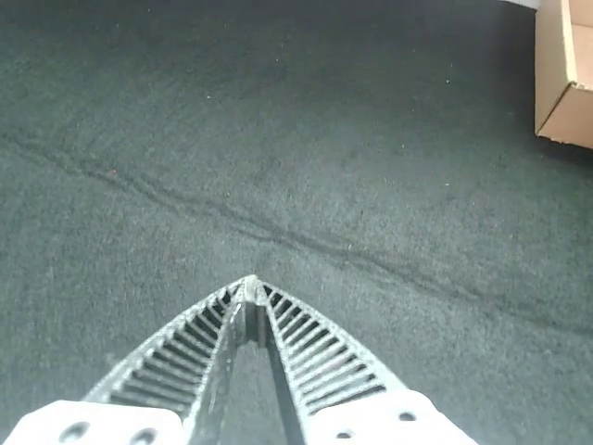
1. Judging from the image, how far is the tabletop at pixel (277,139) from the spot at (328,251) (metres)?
around 0.095m
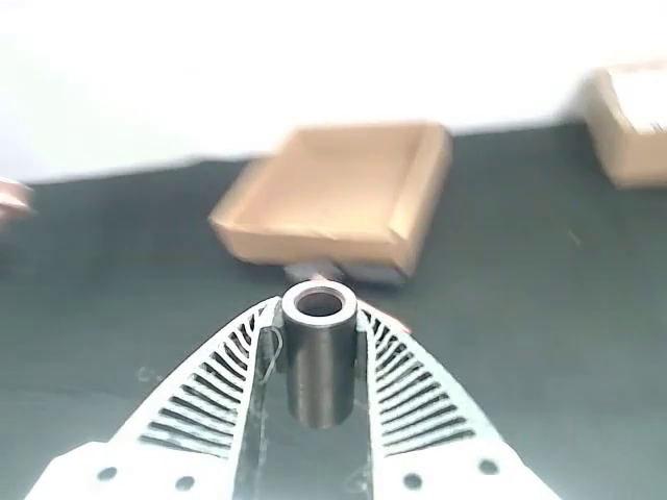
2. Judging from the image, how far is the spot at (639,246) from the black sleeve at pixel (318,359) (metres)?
around 0.311m
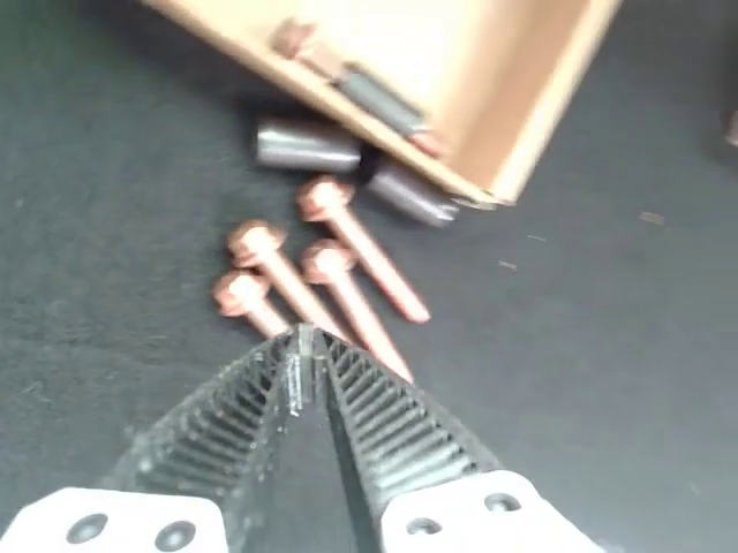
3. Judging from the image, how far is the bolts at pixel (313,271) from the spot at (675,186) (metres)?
around 0.172m
